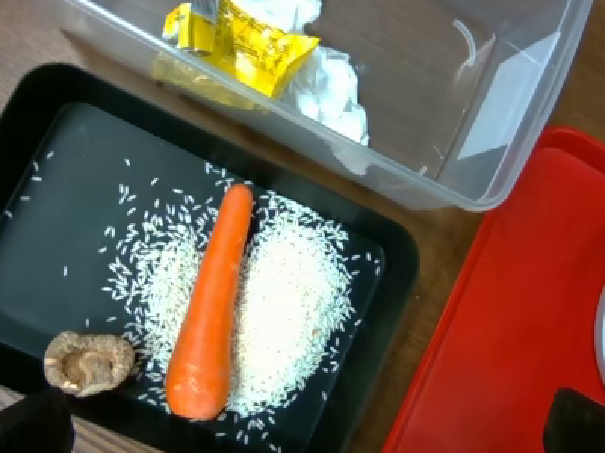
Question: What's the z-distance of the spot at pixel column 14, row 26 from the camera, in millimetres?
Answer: It's roughly 336 mm from the lens.

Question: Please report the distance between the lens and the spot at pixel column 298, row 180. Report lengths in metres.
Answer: The depth is 0.335 m.

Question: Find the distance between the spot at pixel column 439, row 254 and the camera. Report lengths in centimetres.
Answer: Close to 36.5 cm.

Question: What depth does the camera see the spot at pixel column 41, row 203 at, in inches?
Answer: Approximately 12.8 in.

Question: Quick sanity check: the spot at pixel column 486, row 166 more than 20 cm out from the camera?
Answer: Yes

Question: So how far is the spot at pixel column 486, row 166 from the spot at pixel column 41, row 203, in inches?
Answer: ~11.3 in

